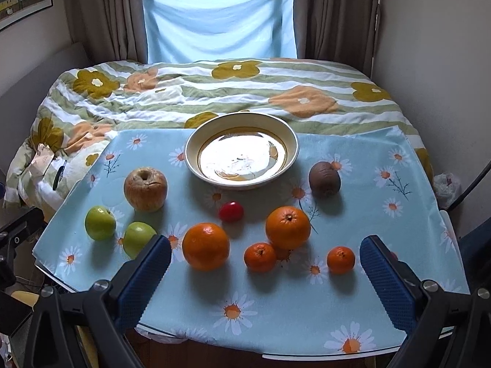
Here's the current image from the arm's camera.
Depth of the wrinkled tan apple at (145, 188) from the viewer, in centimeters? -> around 28.7 centimeters
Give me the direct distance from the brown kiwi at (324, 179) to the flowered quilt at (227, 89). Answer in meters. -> around 0.814 meters
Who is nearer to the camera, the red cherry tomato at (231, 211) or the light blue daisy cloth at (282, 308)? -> the light blue daisy cloth
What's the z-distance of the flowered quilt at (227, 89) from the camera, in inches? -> around 38.8 inches
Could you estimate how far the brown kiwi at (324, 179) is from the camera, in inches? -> around 12.9 inches
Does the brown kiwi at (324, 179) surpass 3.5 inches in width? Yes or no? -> no
